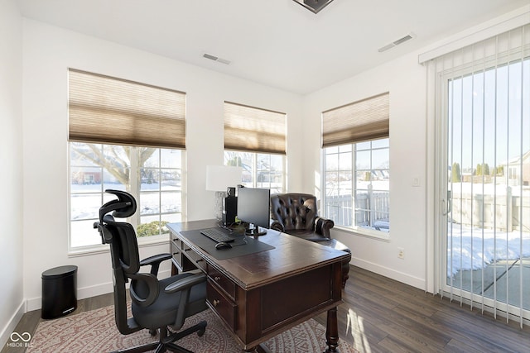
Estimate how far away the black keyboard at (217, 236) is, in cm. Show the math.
Edges: (204, 229), (230, 242)
True span ≈ 26.2 cm
Span in pixels = √((230 − 204)² + (242 − 229)²) = 29 px
Focal length ≈ 240 px
Distance = focal length × true span / span in pixels = 240 × 26.2 / 29 = 216.8 cm
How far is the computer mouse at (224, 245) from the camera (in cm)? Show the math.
Edges: (215, 247), (231, 245)
True span ≈ 12.2 cm
Span in pixels = √((231 − 215)² + (247 − 245)²) = 16 px
Distance = focal length × true span / span in pixels = 240 × 12.2 / 16 = 183.0 cm
